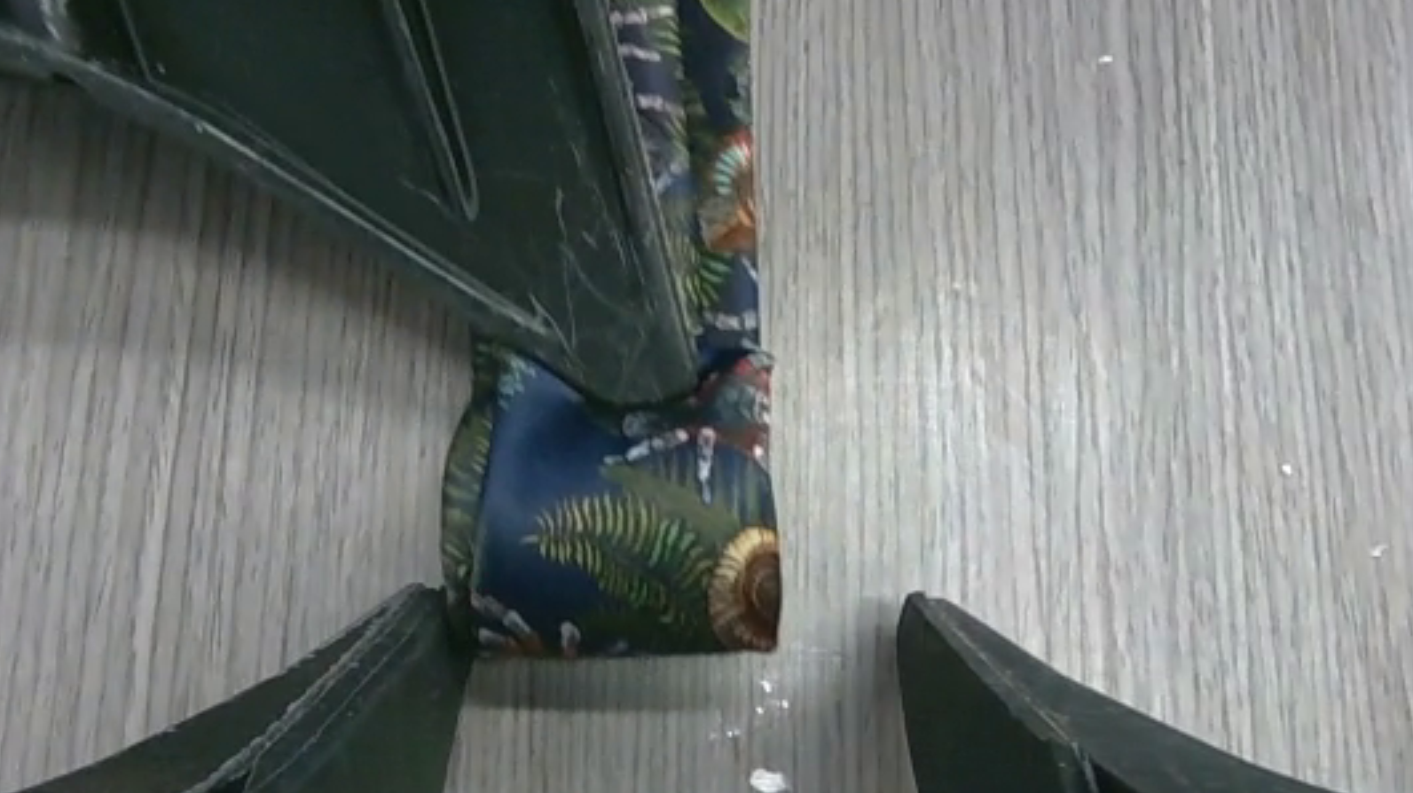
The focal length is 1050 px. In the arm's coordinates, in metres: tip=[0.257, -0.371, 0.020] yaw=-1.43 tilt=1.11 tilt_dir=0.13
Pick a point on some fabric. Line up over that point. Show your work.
Fabric: at (605, 533)
Spot straight below the gripper: (681, 620)
Offset right in the picture ≈ -0.010 m
Offset up in the picture ≈ 0.008 m
Picture right, in the arm's axes = (cos(yaw), sin(yaw)) = (cos(-1.43), sin(-1.43)) = (0.140, -0.990)
Picture up, in the arm's axes = (-sin(yaw), cos(yaw)) = (0.990, 0.140)
Move = offset right · picture right + offset up · picture up = -0.010 · (0.140, -0.990) + 0.008 · (0.990, 0.140) = (0.007, 0.011) m
Target = tip + move = (0.257, -0.371) + (0.007, 0.011) = (0.264, -0.360) m
Length of the move = √(0.007² + 0.011²) = 0.013 m
Already lined up (within 0.02 m)? 0.013 < 0.02, so yes
